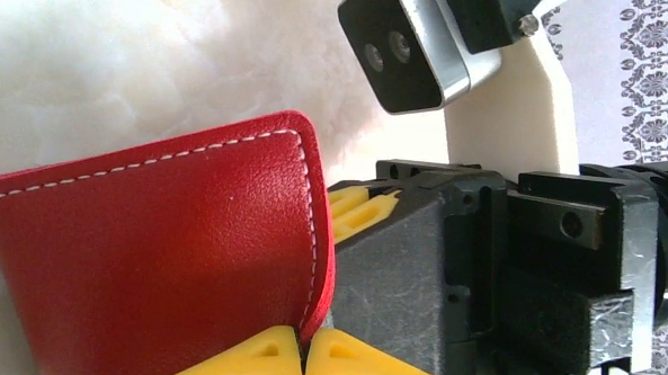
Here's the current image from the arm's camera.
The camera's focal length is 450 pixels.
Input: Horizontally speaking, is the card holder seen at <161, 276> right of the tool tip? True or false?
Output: False
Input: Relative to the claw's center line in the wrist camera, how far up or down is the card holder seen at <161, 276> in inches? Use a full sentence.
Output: In the wrist view, the vertical jog that puts the tool tip in line with the card holder seen at <161, 276> is 0.8 in up.
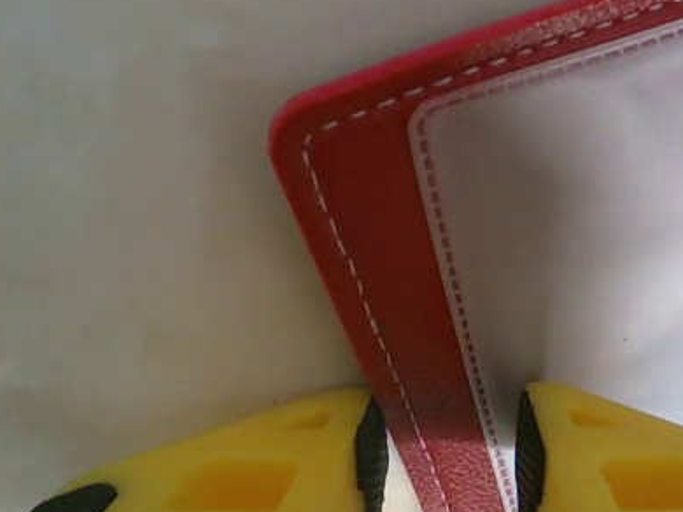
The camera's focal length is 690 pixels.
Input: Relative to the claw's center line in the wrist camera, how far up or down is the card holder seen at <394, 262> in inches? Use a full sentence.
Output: In the wrist view, the vertical jog that puts the tool tip in line with the card holder seen at <394, 262> is 1.1 in up.
